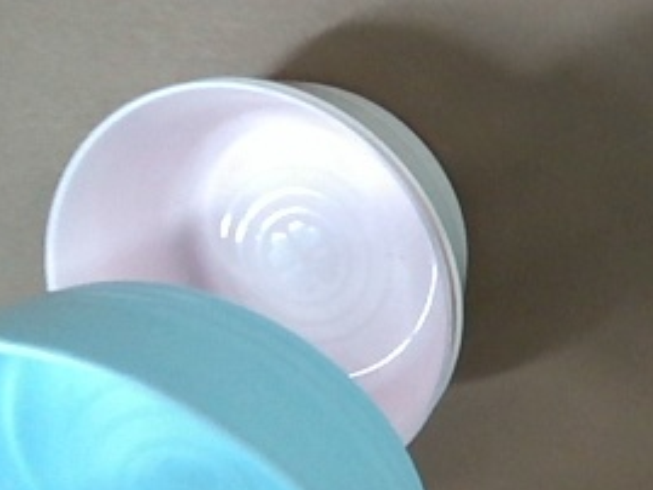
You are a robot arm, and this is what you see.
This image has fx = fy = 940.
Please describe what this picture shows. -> The picture shows a pale, pinkish-white bowl partly covered by a turquoise bowl in the lower left, both seen against a plain brownish surface.
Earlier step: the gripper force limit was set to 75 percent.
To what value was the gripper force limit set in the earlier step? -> The gripper force limit was set to 75 percent.
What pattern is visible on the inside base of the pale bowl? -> The inside base of the pale bowl bears a pattern of concentric rings.
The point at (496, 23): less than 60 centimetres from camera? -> Yep
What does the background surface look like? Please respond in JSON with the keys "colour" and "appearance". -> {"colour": "greyish brown", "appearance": "plain"}
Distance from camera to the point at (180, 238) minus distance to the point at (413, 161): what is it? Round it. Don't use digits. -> Five centimetres
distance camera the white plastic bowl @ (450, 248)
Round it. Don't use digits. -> Twenty-four centimetres
